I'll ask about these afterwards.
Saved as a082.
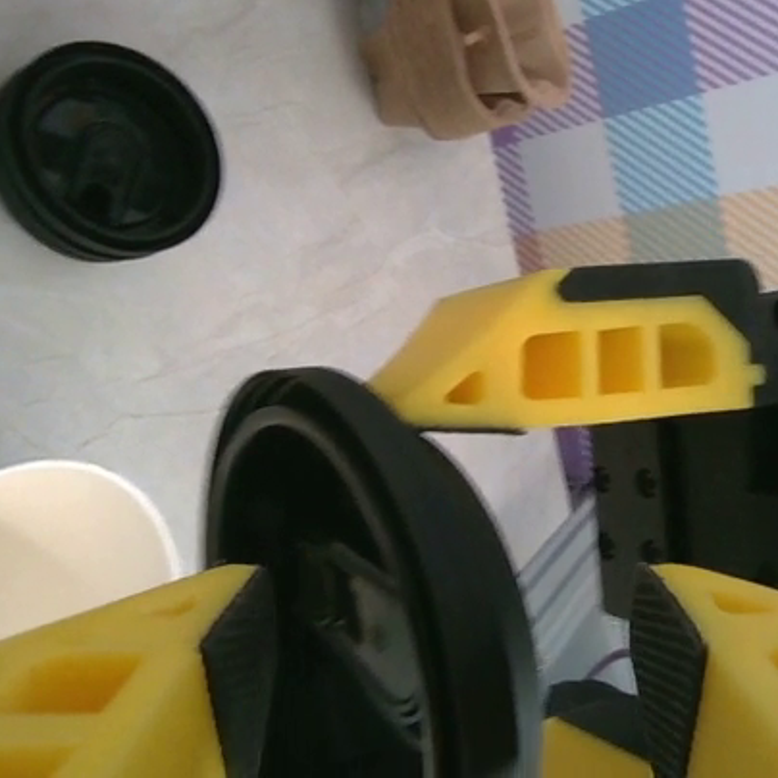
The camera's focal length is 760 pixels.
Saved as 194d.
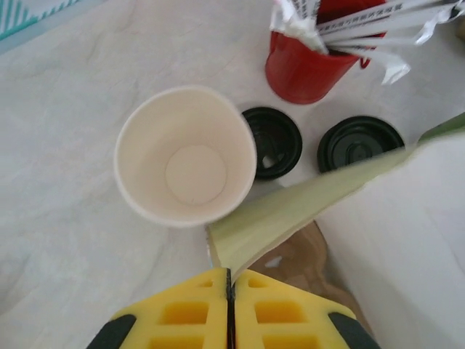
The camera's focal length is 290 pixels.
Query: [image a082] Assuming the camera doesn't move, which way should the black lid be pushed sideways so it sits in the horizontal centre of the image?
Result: right
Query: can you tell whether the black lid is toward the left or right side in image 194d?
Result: right
